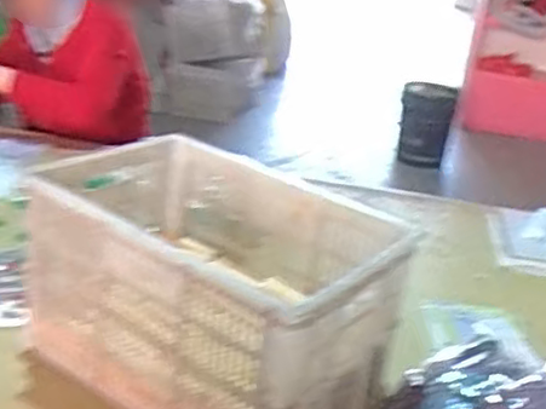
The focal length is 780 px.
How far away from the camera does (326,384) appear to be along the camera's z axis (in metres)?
0.94

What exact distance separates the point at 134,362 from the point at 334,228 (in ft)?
1.04

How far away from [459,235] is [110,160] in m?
0.79

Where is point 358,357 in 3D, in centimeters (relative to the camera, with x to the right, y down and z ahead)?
(11.3, 19.8, 99.7)

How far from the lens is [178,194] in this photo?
1239mm

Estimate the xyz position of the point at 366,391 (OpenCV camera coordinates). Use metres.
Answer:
(0.128, 0.253, 1.043)

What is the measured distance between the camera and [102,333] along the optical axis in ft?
3.38

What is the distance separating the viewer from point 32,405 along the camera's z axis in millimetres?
1023

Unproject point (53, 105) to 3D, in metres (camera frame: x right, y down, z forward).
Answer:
(-0.502, -0.228, 1.852)

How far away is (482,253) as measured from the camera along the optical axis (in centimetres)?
155.9

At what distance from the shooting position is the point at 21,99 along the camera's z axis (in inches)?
70.72

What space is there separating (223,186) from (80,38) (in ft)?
2.75

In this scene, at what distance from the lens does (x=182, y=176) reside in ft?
4.02

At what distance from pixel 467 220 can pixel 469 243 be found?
0.08 meters

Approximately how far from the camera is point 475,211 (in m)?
1.70

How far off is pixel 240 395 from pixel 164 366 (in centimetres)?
12.6

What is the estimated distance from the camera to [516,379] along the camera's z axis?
95.8 cm
